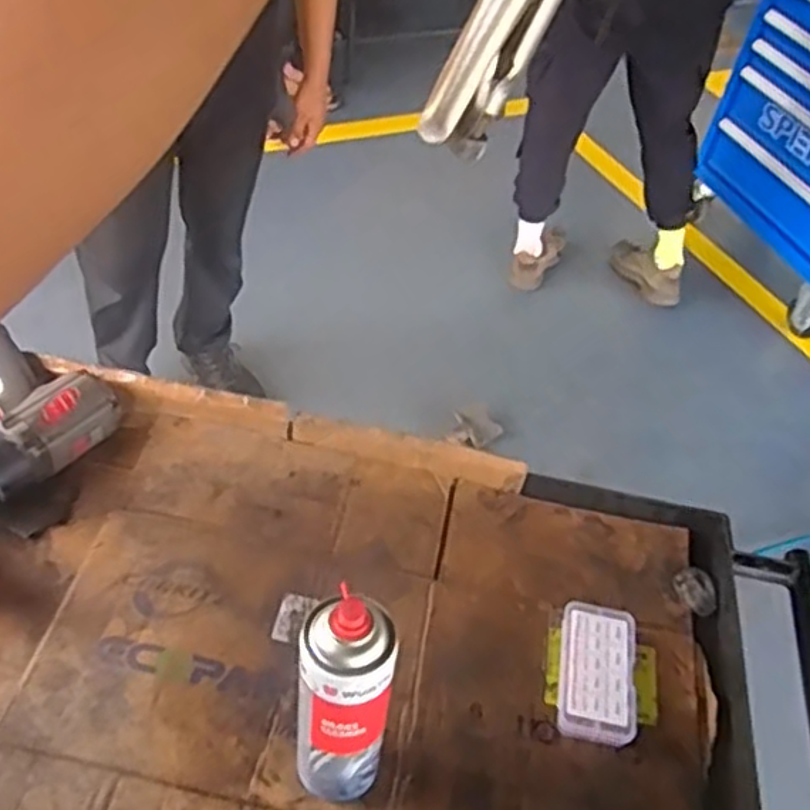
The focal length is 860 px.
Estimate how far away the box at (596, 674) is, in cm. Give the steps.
Endpoints: (595, 605), (595, 744)
Real span ~ 12.5 cm
Span in pixels = 744 - 605 = 139 px
Depth = focal length * real span / span in pixels = 860 * 12.5 / 139 = 77.3 cm
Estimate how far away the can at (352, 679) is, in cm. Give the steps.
Endpoints: (344, 582), (340, 803)
Real span ~ 16.0 cm
Span in pixels = sqrt((344 - 340)**2 + (803 - 582)**2) = 221 px
Depth = focal length * real span / span in pixels = 860 * 16.0 / 221 = 62.3 cm
